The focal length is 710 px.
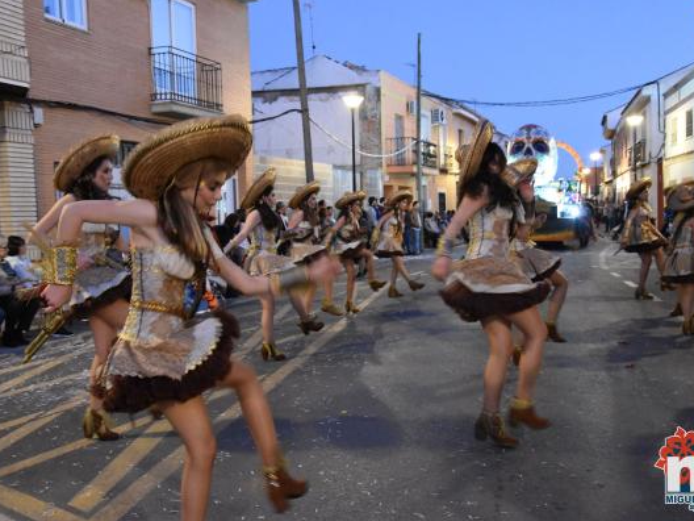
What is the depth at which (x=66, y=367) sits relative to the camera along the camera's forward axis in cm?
746

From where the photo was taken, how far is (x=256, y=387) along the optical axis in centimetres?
315

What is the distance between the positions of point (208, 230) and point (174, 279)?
0.27 meters

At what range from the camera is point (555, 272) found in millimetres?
7577

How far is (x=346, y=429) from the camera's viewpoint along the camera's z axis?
16.3ft

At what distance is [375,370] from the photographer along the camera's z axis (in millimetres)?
6708

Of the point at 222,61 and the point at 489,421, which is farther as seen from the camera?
the point at 222,61

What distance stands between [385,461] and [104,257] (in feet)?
8.00

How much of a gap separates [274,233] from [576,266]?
11.7m

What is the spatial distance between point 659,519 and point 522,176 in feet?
7.78

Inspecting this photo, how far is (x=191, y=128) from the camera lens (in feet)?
9.46

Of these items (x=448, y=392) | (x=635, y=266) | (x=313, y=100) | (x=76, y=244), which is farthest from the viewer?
(x=313, y=100)

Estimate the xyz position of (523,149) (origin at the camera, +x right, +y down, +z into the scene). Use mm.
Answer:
(6956, -4370, 27879)

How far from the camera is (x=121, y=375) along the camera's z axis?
9.69ft

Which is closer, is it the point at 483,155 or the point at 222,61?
the point at 483,155

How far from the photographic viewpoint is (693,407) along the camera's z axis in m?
5.25

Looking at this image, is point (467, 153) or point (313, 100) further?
point (313, 100)

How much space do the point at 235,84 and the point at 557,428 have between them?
17505 mm

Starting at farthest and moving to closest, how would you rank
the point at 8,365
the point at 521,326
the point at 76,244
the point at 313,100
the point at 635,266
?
the point at 313,100
the point at 635,266
the point at 8,365
the point at 521,326
the point at 76,244

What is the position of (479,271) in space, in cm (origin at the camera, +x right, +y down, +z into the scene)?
(86, 7, 461)

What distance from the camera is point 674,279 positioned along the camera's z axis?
8121 millimetres

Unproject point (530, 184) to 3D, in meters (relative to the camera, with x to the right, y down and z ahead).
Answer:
(1.41, -0.58, 5.45)

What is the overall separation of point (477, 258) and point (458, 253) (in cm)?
1662
